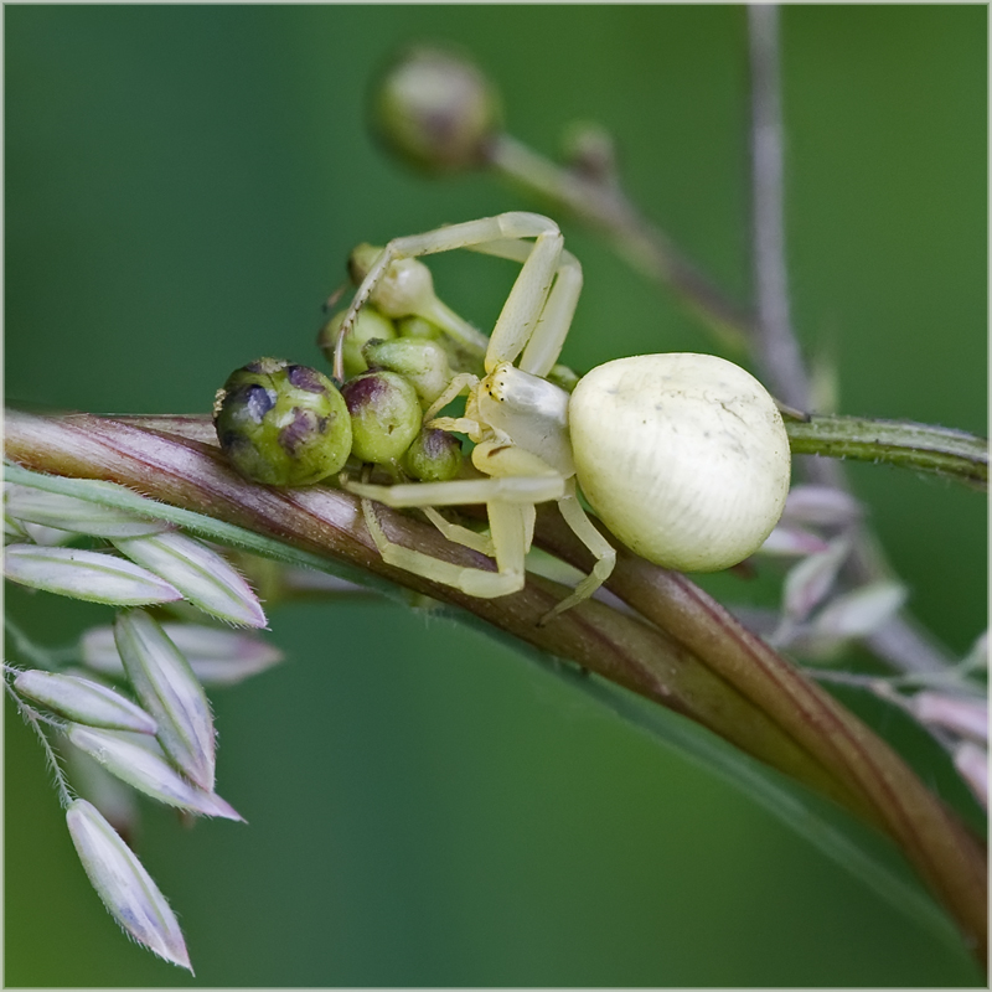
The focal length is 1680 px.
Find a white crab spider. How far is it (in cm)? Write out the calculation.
Position in the image: (600, 435)
Endpoints: (355, 301), (764, 536)
Size in pixels = √((764 − 355)² + (536 − 301)²) = 472 px
True size ≈ 1.1 cm
Depth = focal length × true size ÷ size in pixels = 1680 × 1.1 ÷ 472 = 3.9 cm
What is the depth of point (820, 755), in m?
0.037
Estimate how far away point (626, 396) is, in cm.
3.8
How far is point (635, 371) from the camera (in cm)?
3.8
